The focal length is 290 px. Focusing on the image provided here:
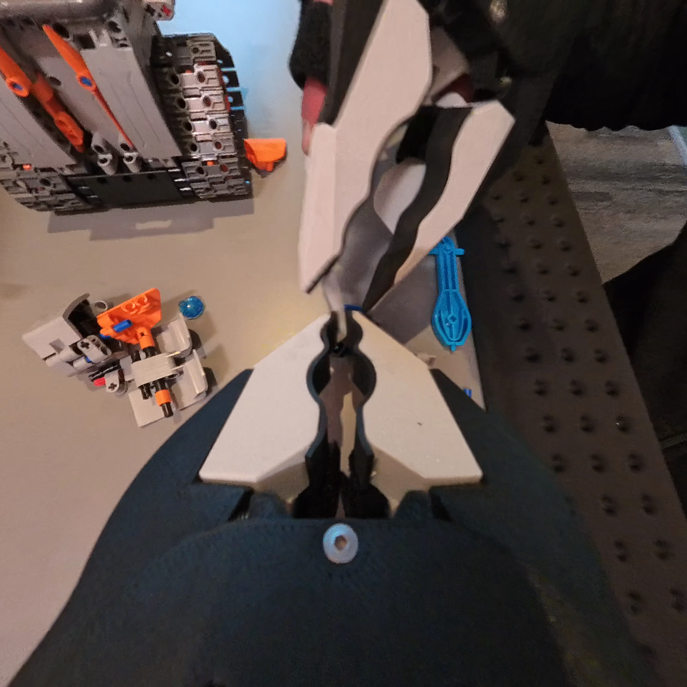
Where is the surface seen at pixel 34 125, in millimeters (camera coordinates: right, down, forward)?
(-171, -120, 159)

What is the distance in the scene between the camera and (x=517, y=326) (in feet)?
0.632

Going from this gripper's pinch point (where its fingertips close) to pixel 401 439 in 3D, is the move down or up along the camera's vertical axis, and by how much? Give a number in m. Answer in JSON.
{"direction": "down", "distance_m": 0.039}

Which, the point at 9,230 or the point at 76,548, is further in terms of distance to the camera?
the point at 9,230

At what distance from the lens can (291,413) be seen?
79 mm

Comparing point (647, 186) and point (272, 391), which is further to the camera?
point (647, 186)

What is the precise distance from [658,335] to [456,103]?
24.3 centimetres

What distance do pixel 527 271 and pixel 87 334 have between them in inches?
11.39

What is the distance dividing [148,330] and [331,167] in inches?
6.26

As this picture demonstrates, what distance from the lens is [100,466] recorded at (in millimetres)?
171

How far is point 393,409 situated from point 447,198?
0.331 feet

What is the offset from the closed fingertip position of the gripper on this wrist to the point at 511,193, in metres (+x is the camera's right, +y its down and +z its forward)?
(0.133, -0.103, 0.077)

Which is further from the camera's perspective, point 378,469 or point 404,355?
point 404,355

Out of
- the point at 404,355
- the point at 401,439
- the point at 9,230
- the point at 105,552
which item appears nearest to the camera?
the point at 105,552

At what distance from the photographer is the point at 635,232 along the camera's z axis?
4.054 ft

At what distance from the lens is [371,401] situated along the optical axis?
82 mm

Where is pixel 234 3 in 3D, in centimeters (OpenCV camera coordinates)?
(-12.3, -38.4, 32.5)

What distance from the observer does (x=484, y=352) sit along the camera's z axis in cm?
19.7

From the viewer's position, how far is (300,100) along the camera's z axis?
28.1cm

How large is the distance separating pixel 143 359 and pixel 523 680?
20.7cm

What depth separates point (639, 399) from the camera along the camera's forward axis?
180 mm

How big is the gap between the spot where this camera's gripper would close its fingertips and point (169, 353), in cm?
11.8

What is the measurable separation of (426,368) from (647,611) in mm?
184

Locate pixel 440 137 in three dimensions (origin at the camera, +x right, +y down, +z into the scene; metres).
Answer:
(0.041, -0.087, 0.122)

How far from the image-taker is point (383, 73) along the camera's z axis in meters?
0.094

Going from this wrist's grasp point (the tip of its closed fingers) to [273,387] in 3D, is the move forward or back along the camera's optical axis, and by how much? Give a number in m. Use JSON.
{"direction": "back", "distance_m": 0.064}

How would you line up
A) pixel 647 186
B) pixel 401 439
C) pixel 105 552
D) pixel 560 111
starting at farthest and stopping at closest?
pixel 647 186 → pixel 560 111 → pixel 401 439 → pixel 105 552
